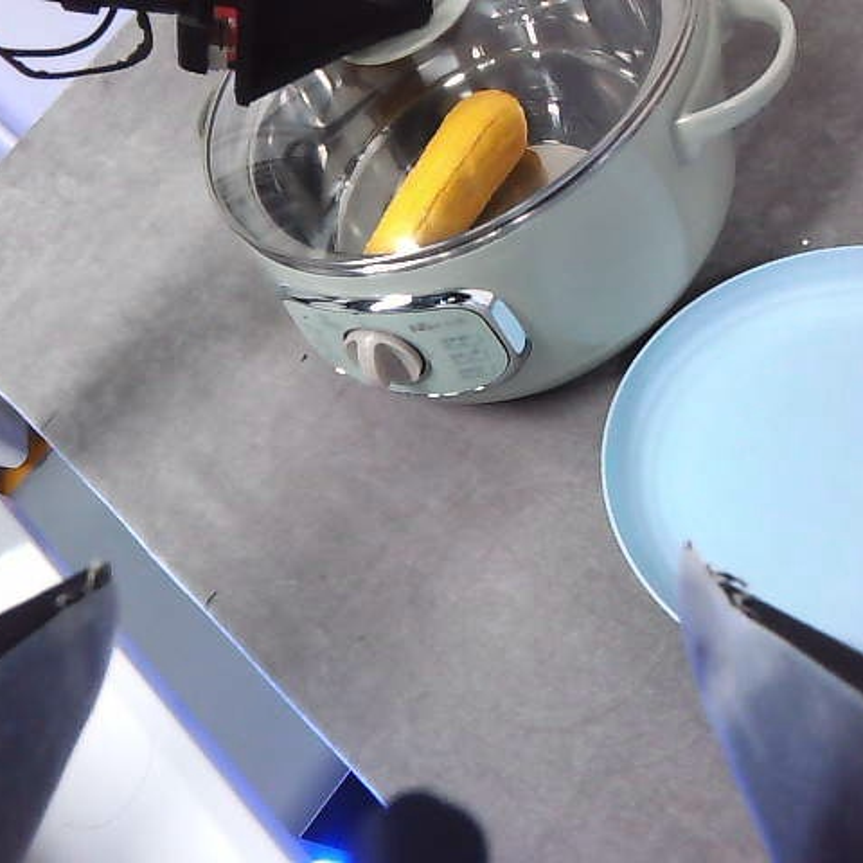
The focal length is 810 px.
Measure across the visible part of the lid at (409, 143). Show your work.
Physical span: about 21.2 cm
Edge pixels: (221, 205), (681, 55)
Apparent span = sqrt((681 - 221)^2 + (205 - 55)^2) = 484 px
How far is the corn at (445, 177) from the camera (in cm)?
41.0
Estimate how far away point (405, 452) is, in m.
0.455
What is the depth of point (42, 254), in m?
0.696
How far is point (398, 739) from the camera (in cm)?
38.5
